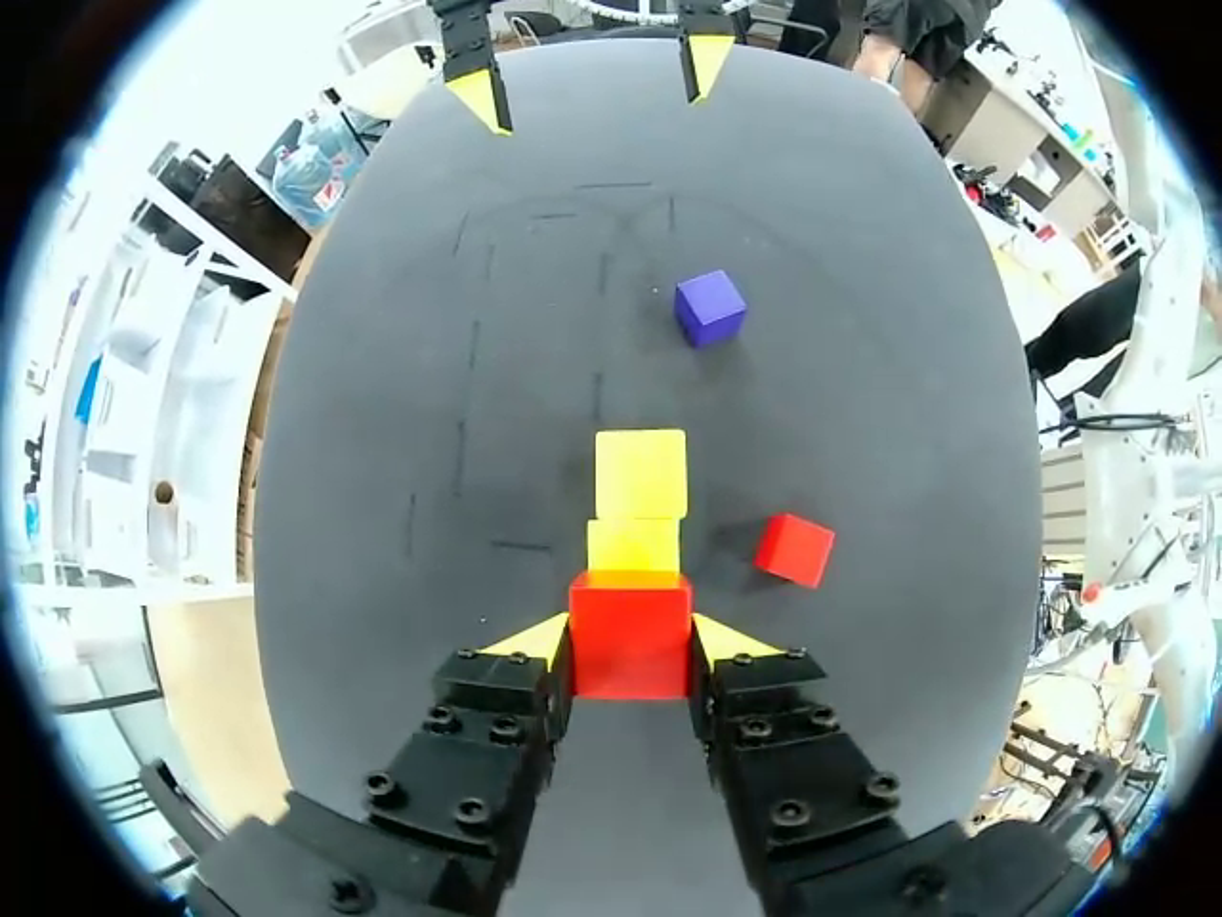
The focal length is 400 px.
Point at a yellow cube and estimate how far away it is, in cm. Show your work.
Location: (638, 463)
Endpoints: (596, 474), (686, 474)
Span in the image = 686 - 596 = 90 px
Real span ~ 3.1 cm
Depth = focal length * real span / span in the image = 400 * 3.1 / 90 = 13.8 cm
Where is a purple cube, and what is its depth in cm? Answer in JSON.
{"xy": [711, 310], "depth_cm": 20.8}
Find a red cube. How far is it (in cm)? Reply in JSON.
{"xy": [795, 545], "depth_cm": 18.8}
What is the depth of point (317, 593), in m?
0.223
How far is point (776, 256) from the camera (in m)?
0.244
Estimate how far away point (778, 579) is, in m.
0.214
